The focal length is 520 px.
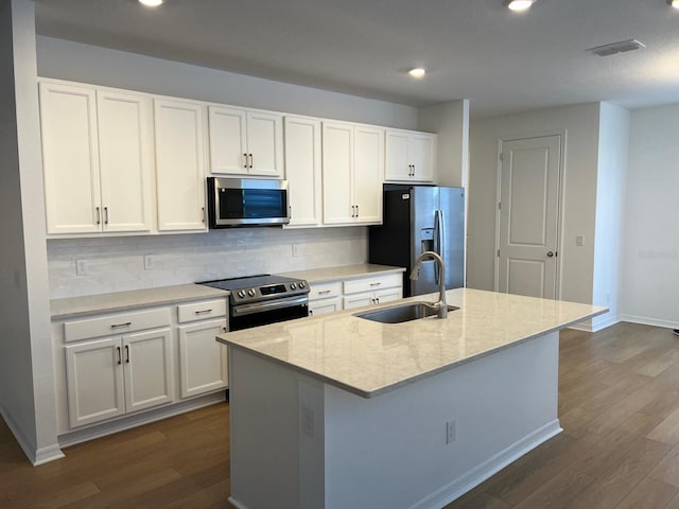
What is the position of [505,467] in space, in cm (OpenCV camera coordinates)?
(93, 119, 290)

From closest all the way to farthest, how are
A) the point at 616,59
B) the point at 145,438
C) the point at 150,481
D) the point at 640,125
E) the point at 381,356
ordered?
the point at 381,356 < the point at 150,481 < the point at 145,438 < the point at 616,59 < the point at 640,125

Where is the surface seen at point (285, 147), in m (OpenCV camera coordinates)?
(-0.45, -0.89, 4.32)

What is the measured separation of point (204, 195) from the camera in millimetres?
3861

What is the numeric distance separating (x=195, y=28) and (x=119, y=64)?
832mm

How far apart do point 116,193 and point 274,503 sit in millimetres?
2236

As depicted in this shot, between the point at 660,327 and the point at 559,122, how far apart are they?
2.69 meters

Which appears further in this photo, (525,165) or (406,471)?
(525,165)

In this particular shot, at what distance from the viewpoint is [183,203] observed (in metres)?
3.75

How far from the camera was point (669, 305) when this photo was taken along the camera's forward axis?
6027 millimetres

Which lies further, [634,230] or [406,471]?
[634,230]

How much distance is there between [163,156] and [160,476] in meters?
2.08

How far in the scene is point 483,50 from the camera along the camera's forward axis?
3.67m

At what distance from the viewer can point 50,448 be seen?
3.00 metres

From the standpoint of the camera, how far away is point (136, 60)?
3775mm

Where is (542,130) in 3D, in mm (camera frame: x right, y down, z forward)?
(2375, -1445, 6047)

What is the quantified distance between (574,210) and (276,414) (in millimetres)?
4842

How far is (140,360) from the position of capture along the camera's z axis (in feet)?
11.1

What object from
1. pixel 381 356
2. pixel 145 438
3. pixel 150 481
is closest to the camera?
pixel 381 356

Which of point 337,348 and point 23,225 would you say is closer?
point 337,348

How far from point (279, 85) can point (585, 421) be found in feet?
11.9

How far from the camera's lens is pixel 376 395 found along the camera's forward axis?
1.74 meters

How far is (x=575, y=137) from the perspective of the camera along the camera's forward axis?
5801 mm
